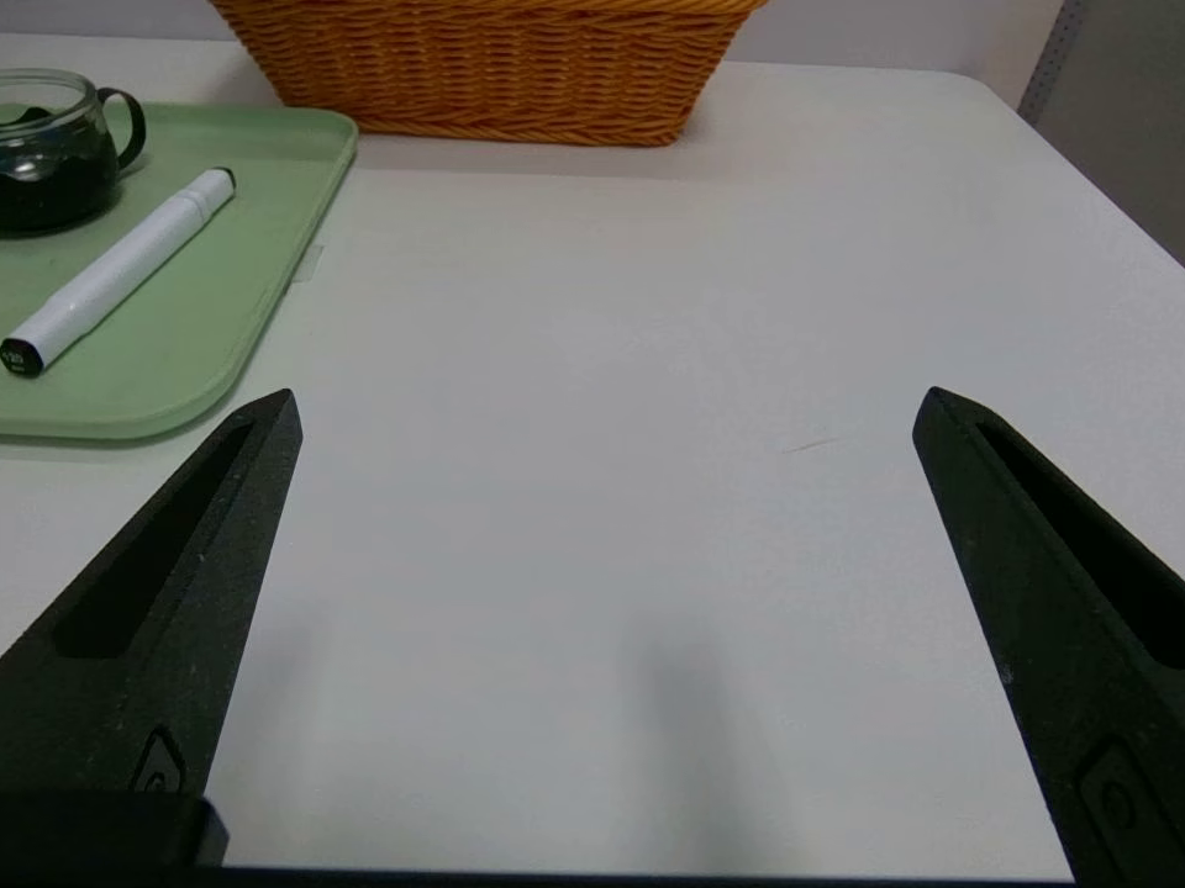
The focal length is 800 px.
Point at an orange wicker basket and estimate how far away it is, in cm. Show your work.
Position in the image: (582, 72)
Edge pixels: (264, 72), (711, 72)
Span in the image = 711 - 264 = 447 px
Physical span ≈ 23.7 cm
Distance = focal length * physical span / span in the image = 800 * 23.7 / 447 = 42.4 cm
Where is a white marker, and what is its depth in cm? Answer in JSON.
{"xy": [82, 304], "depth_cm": 29.3}
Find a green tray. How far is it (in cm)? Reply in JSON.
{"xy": [148, 371], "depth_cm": 28.4}
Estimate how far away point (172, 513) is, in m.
0.089
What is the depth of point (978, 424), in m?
0.104
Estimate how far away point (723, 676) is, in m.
0.201
